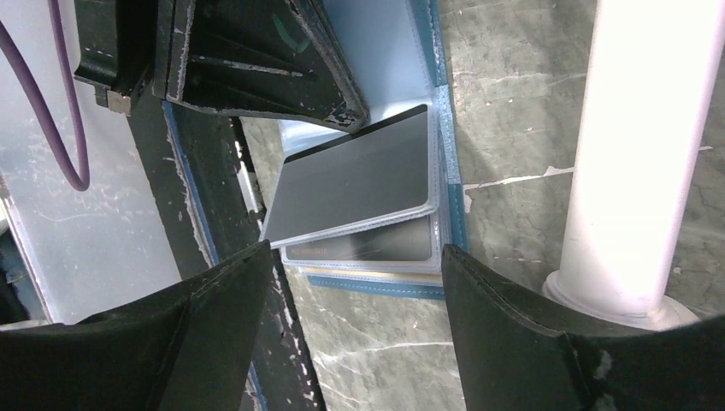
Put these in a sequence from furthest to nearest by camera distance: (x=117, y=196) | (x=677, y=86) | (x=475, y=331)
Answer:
1. (x=117, y=196)
2. (x=475, y=331)
3. (x=677, y=86)

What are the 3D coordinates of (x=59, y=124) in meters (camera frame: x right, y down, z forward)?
(-0.315, -0.080, 0.372)

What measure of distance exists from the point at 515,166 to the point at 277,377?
0.777ft

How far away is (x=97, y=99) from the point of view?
0.388 ft

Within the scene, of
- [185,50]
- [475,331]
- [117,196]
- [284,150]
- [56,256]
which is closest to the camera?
[475,331]

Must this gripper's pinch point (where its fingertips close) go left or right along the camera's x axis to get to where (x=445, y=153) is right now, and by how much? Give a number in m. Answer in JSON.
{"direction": "right", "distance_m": 0.040}

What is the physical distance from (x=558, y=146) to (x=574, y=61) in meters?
0.031

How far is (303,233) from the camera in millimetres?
167

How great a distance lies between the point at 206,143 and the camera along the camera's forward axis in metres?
0.257

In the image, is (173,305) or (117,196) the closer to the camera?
(173,305)

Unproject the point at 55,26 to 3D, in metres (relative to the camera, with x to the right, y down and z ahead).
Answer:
(-0.268, -0.152, 0.314)

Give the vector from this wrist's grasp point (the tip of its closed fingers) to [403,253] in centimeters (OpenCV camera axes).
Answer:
(2.0, 0.2, 0.7)

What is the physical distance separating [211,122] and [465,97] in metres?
0.174

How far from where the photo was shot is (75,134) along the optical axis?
343mm

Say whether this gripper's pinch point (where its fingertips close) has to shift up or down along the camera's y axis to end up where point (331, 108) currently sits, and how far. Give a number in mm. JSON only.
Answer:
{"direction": "up", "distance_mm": 61}

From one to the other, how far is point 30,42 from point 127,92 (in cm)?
37.0

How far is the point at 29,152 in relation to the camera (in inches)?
17.23

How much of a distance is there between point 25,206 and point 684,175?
0.676 meters

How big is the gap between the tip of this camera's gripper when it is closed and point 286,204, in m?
0.054

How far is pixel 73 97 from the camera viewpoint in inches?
13.17

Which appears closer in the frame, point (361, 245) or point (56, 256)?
point (361, 245)

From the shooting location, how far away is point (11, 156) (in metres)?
0.474

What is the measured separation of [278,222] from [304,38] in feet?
0.281

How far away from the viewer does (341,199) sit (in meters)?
0.165

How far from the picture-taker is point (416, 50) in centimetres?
16.4

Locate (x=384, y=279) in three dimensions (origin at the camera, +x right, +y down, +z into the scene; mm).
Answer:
(8, 41, 203)

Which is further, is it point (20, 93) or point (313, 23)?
point (20, 93)
